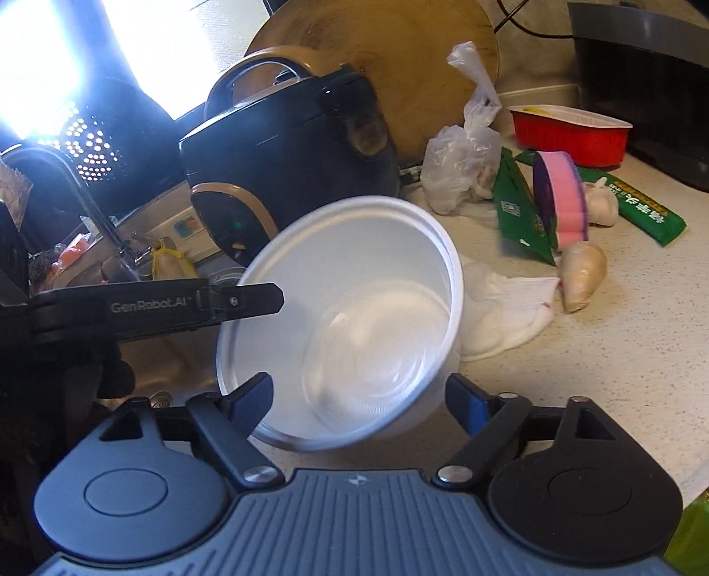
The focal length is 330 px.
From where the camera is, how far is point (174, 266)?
459 mm

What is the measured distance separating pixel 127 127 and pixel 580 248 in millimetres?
659

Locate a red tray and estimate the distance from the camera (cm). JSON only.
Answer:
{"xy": [572, 135], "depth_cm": 29.2}

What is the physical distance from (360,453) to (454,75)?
0.438 metres

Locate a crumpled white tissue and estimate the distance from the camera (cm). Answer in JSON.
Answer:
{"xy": [505, 310], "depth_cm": 21.7}

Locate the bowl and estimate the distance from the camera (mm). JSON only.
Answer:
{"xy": [355, 319], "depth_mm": 195}

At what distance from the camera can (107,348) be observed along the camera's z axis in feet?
0.335

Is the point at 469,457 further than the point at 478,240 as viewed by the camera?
No

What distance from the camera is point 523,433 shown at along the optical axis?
75 millimetres

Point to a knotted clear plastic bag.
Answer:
(461, 164)

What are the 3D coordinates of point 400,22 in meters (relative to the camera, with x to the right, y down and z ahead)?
(0.055, -0.371, 0.329)

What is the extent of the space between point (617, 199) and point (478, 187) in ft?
0.513

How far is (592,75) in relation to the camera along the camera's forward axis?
0.314 metres

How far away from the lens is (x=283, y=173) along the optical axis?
0.788 feet

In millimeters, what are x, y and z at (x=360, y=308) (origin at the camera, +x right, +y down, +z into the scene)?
(0, 6, 196)

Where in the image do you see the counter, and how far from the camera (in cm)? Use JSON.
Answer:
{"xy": [621, 363], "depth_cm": 16.7}

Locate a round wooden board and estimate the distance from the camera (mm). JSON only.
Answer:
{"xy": [399, 53], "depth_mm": 351}

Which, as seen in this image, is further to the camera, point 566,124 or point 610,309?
point 566,124

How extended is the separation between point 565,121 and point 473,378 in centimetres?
31.3

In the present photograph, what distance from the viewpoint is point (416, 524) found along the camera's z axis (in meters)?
0.043

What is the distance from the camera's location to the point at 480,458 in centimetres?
6.0

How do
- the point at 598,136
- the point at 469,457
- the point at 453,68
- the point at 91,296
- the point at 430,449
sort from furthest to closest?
the point at 453,68 → the point at 598,136 → the point at 430,449 → the point at 91,296 → the point at 469,457

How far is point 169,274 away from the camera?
18.07 inches
